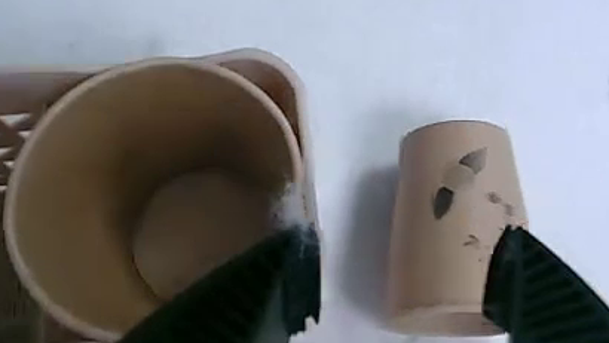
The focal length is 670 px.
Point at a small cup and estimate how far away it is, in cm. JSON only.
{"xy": [459, 186], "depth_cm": 27.7}
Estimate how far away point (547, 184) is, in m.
0.346
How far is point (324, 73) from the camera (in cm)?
35.6
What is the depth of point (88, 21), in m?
0.363
